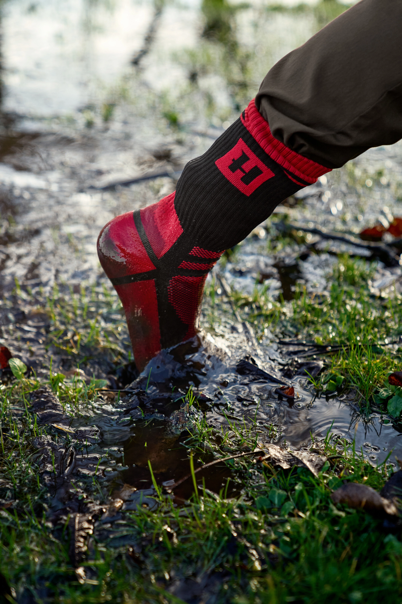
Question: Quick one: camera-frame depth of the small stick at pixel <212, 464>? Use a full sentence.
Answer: The distance from the camera to the small stick at pixel <212, 464> is 0.650 m.

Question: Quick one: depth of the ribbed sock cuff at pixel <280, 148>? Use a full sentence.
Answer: The distance from the camera to the ribbed sock cuff at pixel <280, 148> is 0.666 m.

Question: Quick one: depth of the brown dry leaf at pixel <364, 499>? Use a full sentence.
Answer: The distance from the camera to the brown dry leaf at pixel <364, 499> is 0.578 m.

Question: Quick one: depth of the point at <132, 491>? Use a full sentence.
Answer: The distance from the camera to the point at <132, 491> is 0.629 m.

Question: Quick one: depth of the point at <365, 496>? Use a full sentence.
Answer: The distance from the camera to the point at <365, 496> is 0.578 m.

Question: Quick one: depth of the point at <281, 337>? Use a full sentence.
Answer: The distance from the camera to the point at <281, 337> is 0.893 m.

